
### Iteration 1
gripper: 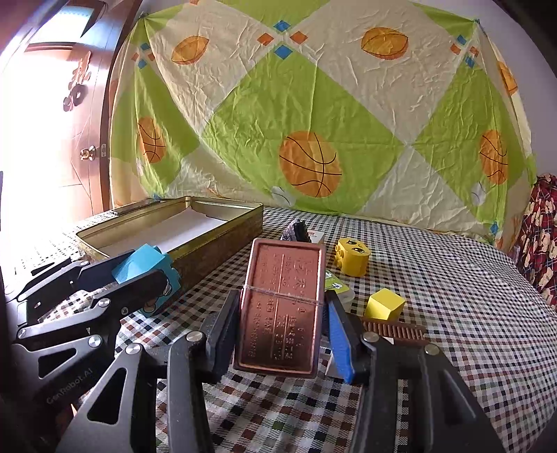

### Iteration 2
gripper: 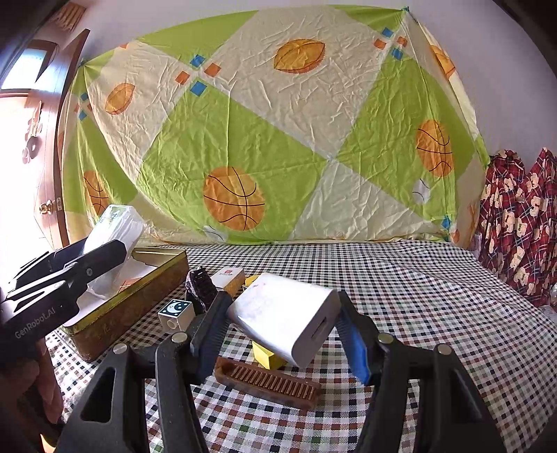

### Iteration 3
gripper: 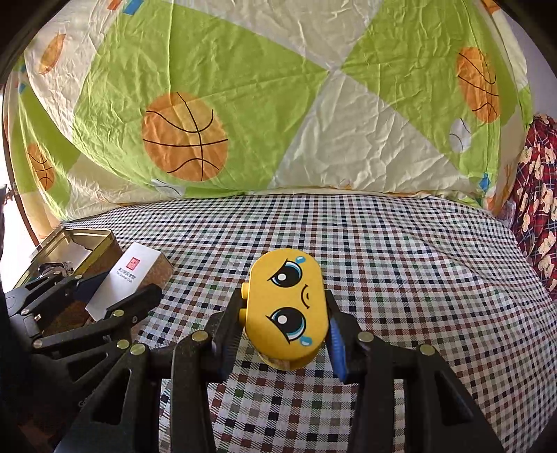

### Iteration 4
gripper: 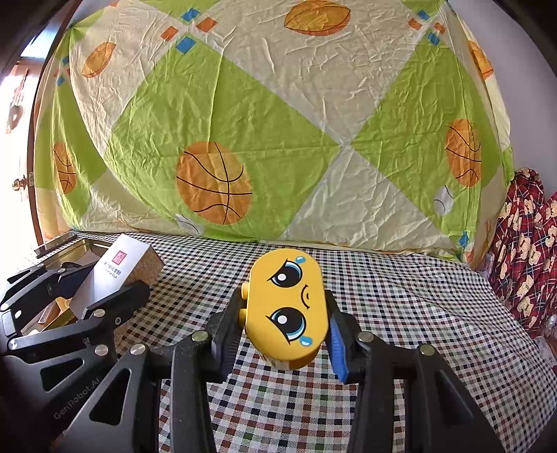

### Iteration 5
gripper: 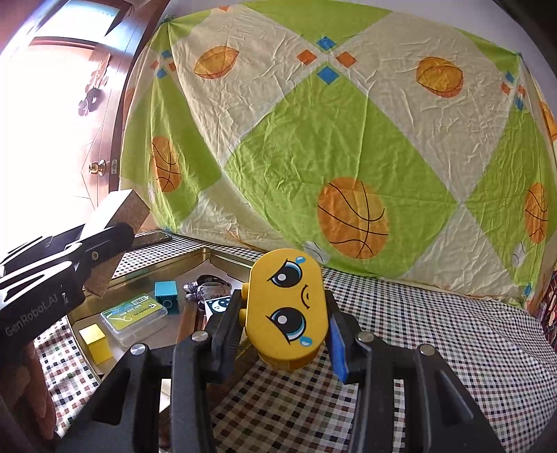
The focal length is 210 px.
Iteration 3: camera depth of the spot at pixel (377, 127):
10.5 in
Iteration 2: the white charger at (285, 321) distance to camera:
3.3 in
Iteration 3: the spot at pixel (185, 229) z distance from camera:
11.8 in
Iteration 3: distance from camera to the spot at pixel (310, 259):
4.5 in
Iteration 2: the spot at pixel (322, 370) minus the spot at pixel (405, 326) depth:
-1.7 in
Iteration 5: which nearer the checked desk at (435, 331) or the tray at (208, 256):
the checked desk
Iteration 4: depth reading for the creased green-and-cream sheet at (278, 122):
13.0 in
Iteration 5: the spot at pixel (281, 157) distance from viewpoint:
16.6 in
